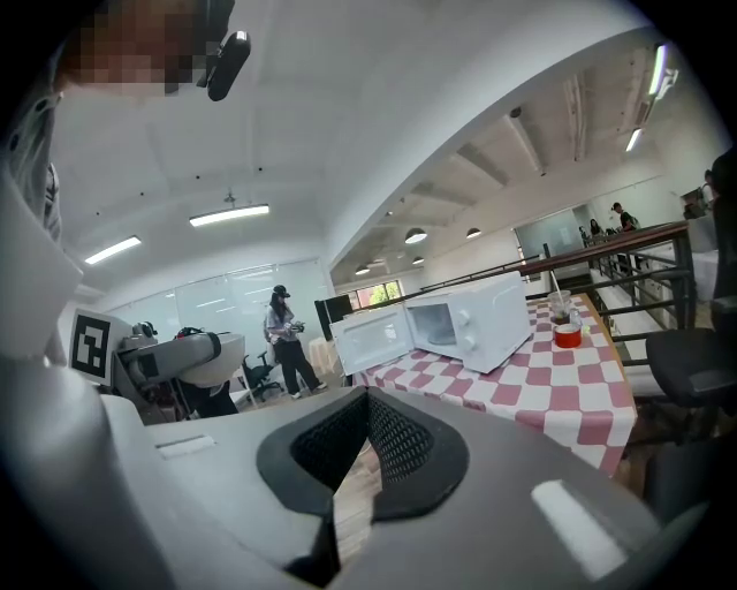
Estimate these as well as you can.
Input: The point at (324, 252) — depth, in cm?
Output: 383.8 cm
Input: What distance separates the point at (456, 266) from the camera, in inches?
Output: 224.7 in
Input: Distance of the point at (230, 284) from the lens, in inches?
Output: 115.2 in
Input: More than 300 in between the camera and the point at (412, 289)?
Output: No
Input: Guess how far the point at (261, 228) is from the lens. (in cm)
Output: 323.3 cm
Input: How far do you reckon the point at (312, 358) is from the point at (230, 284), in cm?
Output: 250.2 cm
